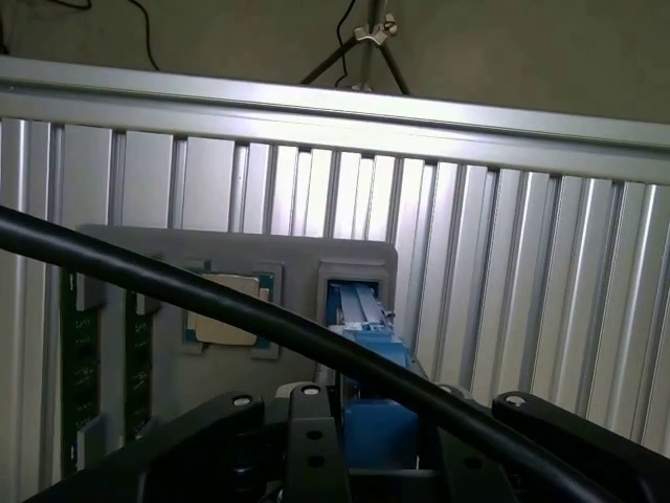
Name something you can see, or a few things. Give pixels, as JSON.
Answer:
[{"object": "square chip", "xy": [225, 330]}]

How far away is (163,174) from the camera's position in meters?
0.263

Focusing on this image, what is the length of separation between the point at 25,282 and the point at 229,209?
0.144 meters

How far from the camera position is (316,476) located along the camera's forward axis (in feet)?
0.237

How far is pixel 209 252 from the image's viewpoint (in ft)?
0.847

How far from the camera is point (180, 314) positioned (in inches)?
10.27

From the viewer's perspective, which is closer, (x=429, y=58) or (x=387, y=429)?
(x=387, y=429)

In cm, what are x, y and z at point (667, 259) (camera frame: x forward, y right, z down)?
(26.8, 21.9, 0.2)

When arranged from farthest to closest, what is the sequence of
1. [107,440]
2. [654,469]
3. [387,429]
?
[107,440], [387,429], [654,469]

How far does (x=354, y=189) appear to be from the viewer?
0.265 m

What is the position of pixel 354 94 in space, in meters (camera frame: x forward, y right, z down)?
(0.260, 0.012, -0.102)

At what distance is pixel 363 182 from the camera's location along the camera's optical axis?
26.5 cm

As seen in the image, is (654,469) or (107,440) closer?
(654,469)

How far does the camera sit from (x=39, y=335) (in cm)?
27.1

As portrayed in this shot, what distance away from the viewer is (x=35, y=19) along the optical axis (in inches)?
42.26

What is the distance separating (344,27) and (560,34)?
0.575m

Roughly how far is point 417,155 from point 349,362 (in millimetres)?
207

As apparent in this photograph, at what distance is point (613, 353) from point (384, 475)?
26.0cm
